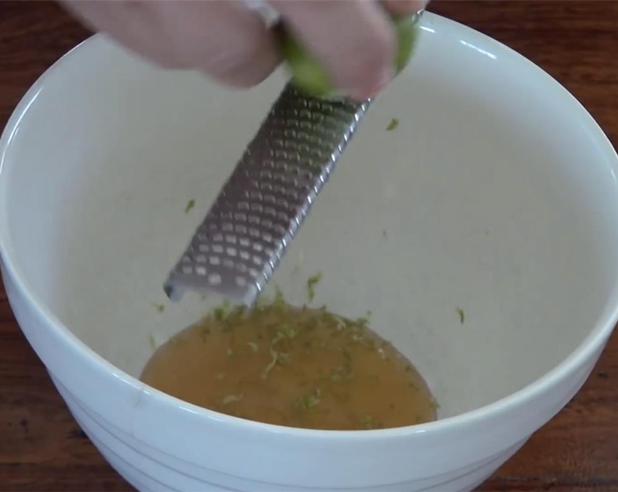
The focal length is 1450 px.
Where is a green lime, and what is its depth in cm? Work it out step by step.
Position in the image: (319, 75)
Edges: (288, 67), (416, 37)
Size in pixels = √((416 - 288)² + (67 - 37)²) = 131 px
Real size ≈ 5.3 cm
Distance from the camera = focal length · real size / size in pixels = 1450 · 5.3 / 131 = 58.7 cm
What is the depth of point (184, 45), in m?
0.504
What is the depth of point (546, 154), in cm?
71.5
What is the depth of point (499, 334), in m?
0.756
